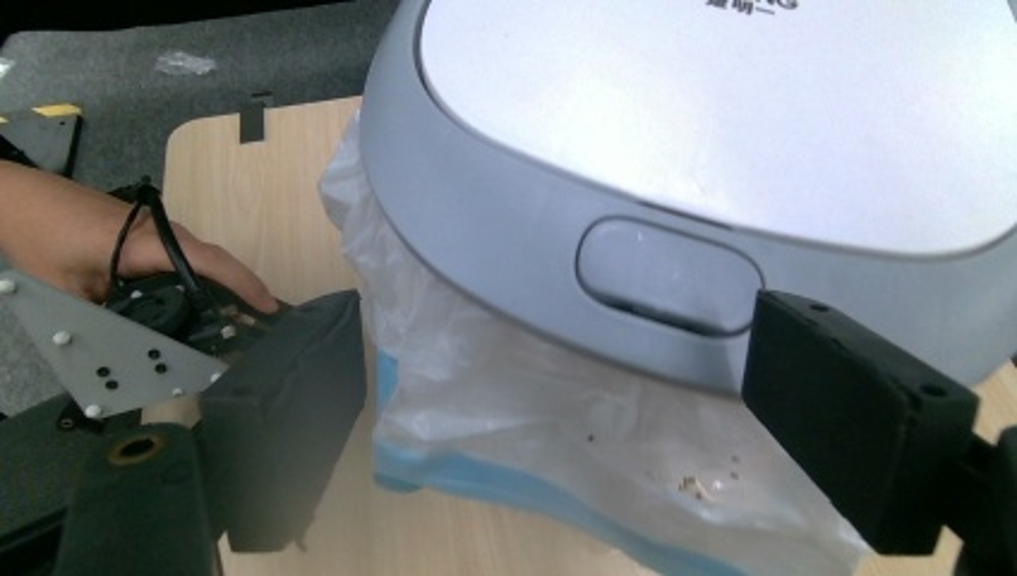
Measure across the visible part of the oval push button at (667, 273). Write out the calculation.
Actual span ≈ 2.0 cm
Endpoints: (654, 318), (679, 235)
Span in the image = √((679 - 654)² + (318 - 235)²) = 87 px
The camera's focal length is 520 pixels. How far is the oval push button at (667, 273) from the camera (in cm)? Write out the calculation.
Distance = focal length × actual span / span in the image = 520 × 2.0 / 87 = 12.0 cm
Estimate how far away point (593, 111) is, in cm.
13.2
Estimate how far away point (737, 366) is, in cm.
11.0
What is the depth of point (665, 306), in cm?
11.2
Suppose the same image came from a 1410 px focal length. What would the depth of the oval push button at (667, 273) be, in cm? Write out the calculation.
Distance = focal length × actual span / span in the image = 1410 × 2.0 / 87 = 32.4 cm
